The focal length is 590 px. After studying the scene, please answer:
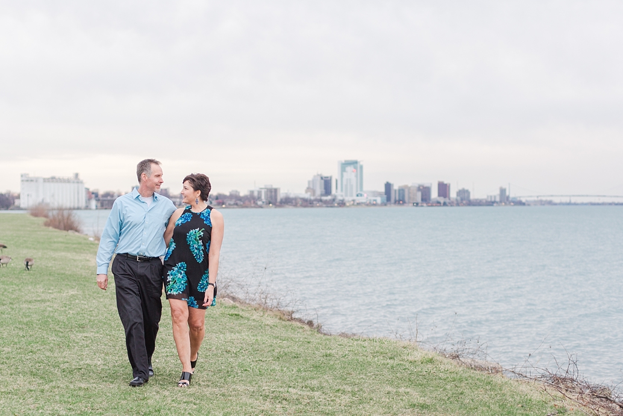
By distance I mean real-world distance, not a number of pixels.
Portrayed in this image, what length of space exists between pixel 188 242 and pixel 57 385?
1946 millimetres

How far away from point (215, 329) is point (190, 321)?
3485 mm

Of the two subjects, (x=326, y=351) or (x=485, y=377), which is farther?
(x=326, y=351)

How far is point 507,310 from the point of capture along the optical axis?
19694mm

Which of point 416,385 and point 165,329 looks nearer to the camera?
point 416,385

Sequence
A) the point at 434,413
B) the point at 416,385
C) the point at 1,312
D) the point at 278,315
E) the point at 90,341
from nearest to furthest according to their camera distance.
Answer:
the point at 434,413
the point at 416,385
the point at 90,341
the point at 1,312
the point at 278,315

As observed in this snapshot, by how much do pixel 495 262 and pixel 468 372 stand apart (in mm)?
31085

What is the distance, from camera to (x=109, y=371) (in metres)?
6.45

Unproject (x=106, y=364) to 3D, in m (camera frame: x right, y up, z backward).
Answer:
(-2.36, -1.80, -6.74)

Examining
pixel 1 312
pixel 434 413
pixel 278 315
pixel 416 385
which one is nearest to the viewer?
pixel 434 413

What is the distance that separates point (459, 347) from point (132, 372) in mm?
8586

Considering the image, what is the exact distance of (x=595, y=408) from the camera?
6.09 metres

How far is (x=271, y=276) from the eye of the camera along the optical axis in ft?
84.8

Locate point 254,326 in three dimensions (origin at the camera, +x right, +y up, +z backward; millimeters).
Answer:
(-974, -2031, -10070)

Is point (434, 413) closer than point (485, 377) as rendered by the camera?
Yes

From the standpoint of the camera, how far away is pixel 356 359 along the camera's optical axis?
7.72m

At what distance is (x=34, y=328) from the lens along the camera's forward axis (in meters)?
8.54

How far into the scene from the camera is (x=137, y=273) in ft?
18.8

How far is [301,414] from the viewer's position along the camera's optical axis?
5249mm

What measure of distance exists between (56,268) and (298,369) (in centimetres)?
1177

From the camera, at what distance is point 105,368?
657 cm

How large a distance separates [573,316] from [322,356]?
13953mm

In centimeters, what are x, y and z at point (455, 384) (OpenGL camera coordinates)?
(159, -195, -653)
